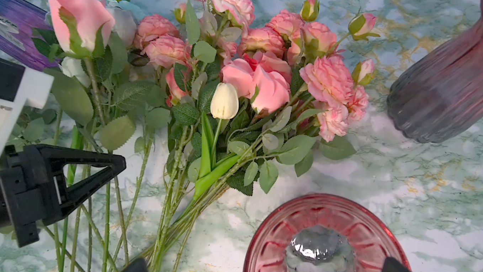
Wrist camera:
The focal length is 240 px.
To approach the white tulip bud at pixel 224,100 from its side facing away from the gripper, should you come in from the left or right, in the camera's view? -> left
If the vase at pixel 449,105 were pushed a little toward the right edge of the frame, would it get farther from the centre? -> yes
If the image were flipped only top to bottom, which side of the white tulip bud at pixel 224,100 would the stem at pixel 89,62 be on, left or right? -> left
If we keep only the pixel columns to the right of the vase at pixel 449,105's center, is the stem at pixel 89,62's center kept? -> no
